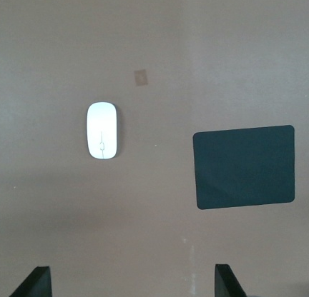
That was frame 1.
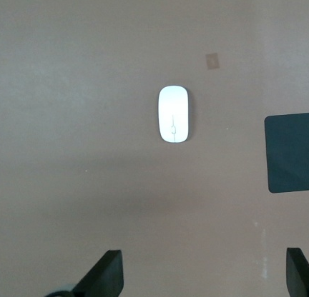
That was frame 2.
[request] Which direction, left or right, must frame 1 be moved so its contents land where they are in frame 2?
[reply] Right.
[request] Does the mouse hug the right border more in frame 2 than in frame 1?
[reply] Yes.
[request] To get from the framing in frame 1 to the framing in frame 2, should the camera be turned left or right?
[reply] Left.
